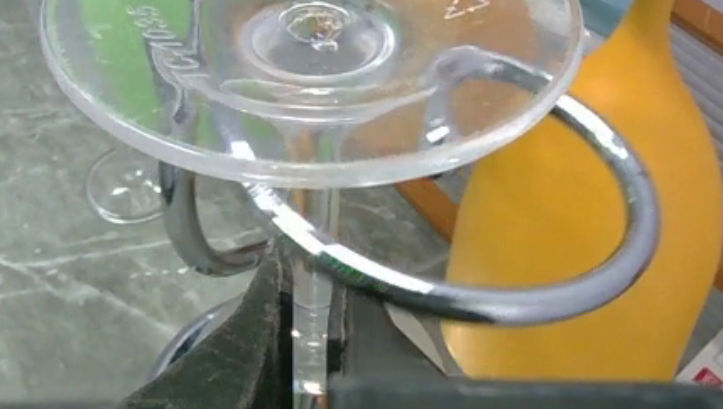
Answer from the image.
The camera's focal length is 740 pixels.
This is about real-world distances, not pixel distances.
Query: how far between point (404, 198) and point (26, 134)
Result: Roughly 27.8 cm.
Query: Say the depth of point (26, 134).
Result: Roughly 52.8 cm.
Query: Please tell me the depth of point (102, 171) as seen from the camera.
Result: I'd estimate 51.2 cm.
